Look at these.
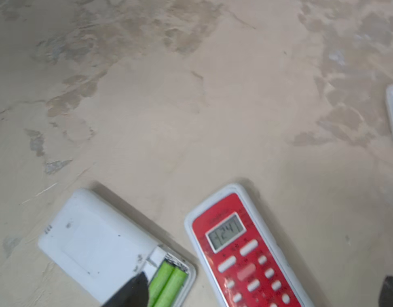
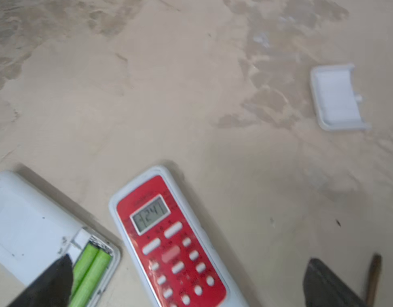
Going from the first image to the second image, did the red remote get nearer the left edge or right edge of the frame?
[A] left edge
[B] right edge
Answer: [A] left edge
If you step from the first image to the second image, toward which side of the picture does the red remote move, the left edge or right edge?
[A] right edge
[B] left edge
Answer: [B] left edge
